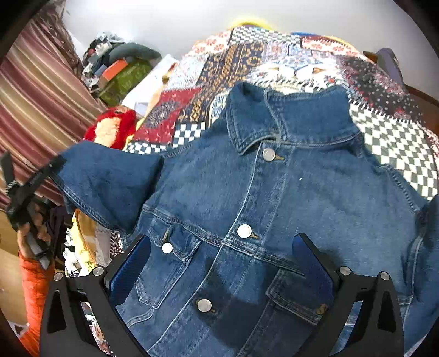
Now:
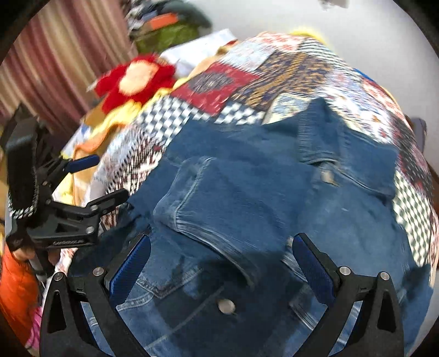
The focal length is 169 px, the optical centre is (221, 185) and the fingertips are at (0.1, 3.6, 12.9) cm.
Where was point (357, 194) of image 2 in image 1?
[312, 157]
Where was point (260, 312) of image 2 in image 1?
[237, 305]
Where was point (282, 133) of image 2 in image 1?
[219, 134]
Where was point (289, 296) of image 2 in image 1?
[265, 285]
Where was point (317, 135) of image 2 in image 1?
[243, 120]
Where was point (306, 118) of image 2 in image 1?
[230, 109]
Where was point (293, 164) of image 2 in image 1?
[233, 158]
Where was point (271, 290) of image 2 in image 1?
[245, 282]
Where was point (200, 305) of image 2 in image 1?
[183, 307]
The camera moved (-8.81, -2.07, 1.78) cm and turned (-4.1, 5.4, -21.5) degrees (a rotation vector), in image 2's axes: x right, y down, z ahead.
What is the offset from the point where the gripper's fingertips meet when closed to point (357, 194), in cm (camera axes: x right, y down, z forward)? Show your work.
Same point in image 1: (312, 157)
Lens distortion: too large to triangulate
Depth by eye ≈ 17.9 cm
Right of the camera ≈ 19.1 cm
Down from the camera ≈ 1.3 cm
Offset = (right, down, depth) - fingertips = (19.1, 1.3, 17.9) - (0.1, 3.6, 12.9) = (19.0, -2.3, 5.0) cm
Would closing now pinch that exact spot? no
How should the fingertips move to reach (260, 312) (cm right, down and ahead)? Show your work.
Same point in image 1: (237, 305)
Lens distortion: too large to triangulate
Depth by eye ≈ 14.3 cm
Right of the camera ≈ 4.3 cm
Down from the camera ≈ 14.0 cm
Offset = (right, down, depth) - fingertips = (4.3, 14.0, 14.3) - (0.1, 3.6, 12.9) = (4.2, 10.4, 1.4) cm
Would closing now pinch that exact spot? no
